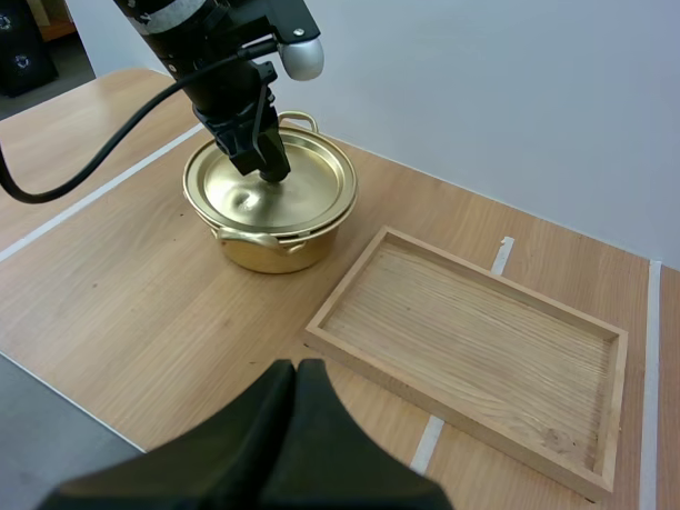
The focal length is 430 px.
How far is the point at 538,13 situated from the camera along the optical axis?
0.402m

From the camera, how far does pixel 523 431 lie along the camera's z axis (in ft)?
1.115

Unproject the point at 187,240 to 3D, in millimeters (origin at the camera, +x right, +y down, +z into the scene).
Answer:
(-164, -15, 467)

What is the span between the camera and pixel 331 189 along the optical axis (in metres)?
0.435

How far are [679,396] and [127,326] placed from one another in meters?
0.506

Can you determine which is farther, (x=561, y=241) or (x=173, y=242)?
(x=561, y=241)

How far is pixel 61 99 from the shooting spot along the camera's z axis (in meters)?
0.635

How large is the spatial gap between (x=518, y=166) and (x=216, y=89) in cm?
36.0

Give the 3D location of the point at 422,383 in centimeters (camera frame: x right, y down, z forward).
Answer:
(6.9, 10.7, 35.4)

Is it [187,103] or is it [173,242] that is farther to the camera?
[187,103]

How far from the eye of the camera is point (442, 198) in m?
0.547

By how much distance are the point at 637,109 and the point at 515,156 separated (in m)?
0.126

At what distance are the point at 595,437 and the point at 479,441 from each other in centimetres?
9.5

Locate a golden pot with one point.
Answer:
(257, 249)

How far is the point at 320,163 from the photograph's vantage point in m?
0.461

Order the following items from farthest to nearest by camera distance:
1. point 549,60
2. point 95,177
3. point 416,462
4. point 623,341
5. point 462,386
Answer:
point 95,177 > point 549,60 > point 623,341 > point 462,386 > point 416,462

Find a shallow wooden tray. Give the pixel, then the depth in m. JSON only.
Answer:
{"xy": [611, 358], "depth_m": 0.385}

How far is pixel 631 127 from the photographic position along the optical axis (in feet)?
1.388

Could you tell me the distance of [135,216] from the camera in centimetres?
48.6
